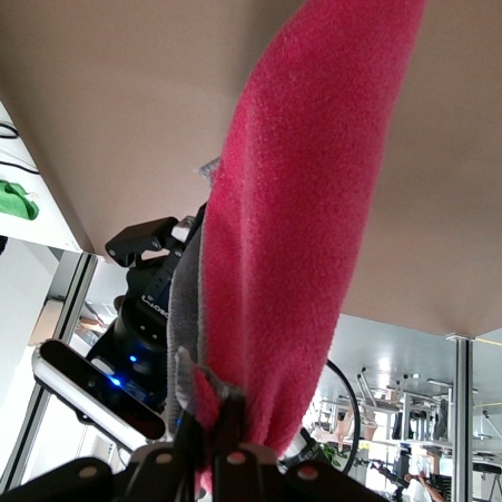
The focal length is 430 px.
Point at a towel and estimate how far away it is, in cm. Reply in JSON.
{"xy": [295, 177], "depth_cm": 17.2}
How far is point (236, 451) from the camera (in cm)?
12.1
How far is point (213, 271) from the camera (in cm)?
18.7
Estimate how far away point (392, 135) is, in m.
0.594
